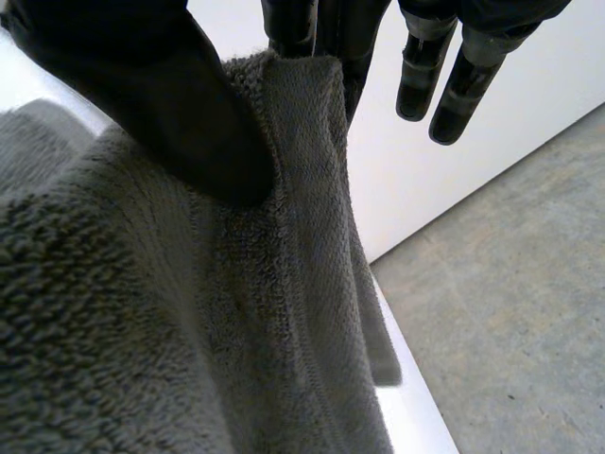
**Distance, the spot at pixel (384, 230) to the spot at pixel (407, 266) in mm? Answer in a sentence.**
Taking depth into account, the spot at pixel (384, 230) and the spot at pixel (407, 266) are 88 mm apart.

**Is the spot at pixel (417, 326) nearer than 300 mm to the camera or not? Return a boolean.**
False

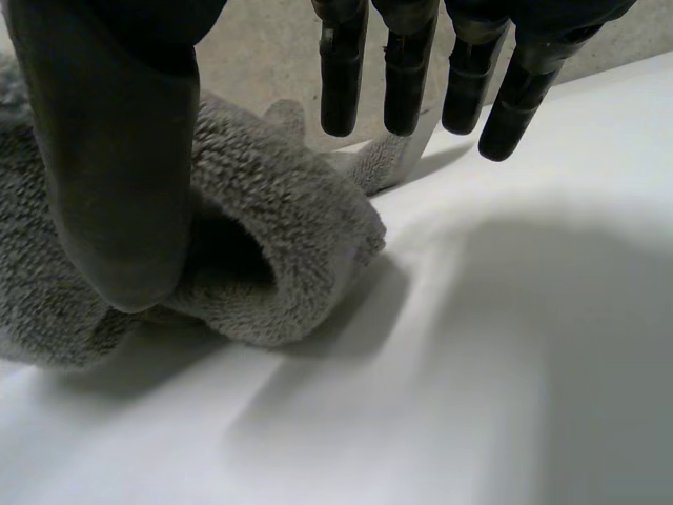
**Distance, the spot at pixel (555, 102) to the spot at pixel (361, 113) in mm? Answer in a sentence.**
Taking depth into account, the spot at pixel (555, 102) and the spot at pixel (361, 113) are 340 mm apart.

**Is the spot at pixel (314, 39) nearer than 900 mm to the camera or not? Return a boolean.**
True

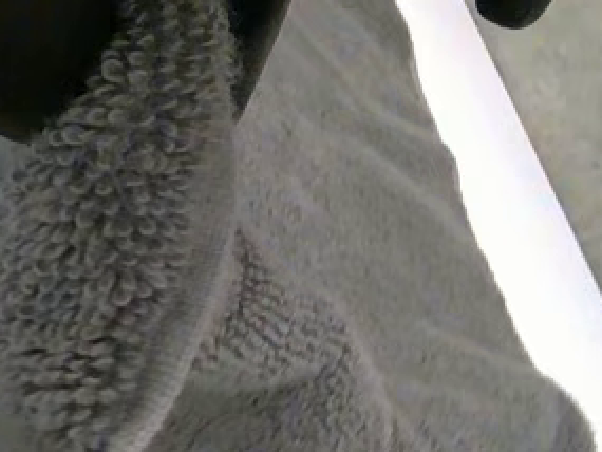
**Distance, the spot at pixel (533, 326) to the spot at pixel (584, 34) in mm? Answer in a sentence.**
Taking depth into account, the spot at pixel (533, 326) and the spot at pixel (584, 34) are 316 mm apart.

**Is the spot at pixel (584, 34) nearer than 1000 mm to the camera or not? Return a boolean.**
True

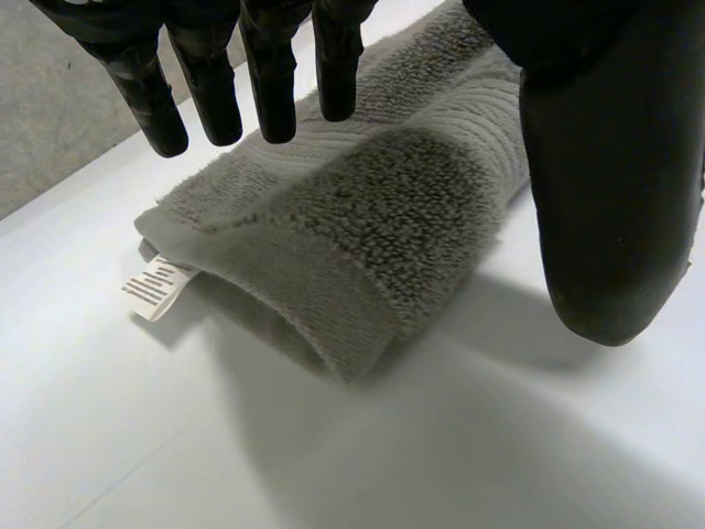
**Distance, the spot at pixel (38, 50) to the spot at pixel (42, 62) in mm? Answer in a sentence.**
Taking depth into account, the spot at pixel (38, 50) and the spot at pixel (42, 62) are 13 mm apart.

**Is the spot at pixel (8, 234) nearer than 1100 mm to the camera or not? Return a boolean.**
True

